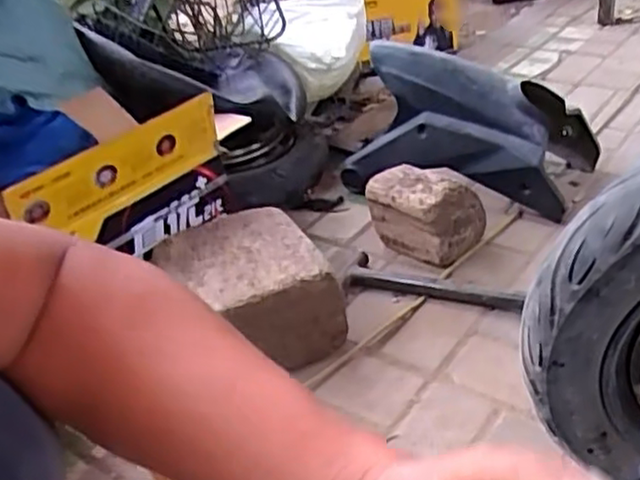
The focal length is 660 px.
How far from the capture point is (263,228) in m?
0.95

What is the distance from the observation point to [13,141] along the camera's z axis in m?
0.99

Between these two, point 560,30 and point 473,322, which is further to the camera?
point 560,30

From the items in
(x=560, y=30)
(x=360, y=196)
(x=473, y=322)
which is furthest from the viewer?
(x=560, y=30)

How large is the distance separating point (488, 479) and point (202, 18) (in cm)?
164.5

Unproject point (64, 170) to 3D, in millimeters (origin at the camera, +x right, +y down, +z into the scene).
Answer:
(-291, -78, 857)

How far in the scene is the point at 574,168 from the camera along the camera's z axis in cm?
120.5

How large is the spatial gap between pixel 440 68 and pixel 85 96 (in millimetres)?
564

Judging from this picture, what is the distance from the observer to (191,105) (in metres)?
0.95

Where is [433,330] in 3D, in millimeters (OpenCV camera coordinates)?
(164, 129, 921)

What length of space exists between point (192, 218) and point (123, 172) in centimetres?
15.2

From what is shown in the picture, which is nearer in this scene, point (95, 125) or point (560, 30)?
point (95, 125)

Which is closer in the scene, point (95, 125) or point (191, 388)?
point (191, 388)

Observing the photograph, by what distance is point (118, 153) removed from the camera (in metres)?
0.89

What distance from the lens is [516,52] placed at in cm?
169.2

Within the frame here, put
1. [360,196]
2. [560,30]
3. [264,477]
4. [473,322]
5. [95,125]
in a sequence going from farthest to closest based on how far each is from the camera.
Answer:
[560,30]
[360,196]
[95,125]
[473,322]
[264,477]

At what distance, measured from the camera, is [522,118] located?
1.09m

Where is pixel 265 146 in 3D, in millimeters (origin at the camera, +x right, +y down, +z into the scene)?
(-91, -171, 1296)

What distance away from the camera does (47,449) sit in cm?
33.9

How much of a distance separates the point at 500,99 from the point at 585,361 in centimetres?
67.3

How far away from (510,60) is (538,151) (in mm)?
704

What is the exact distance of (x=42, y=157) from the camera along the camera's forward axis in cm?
99.2

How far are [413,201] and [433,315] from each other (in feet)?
0.56
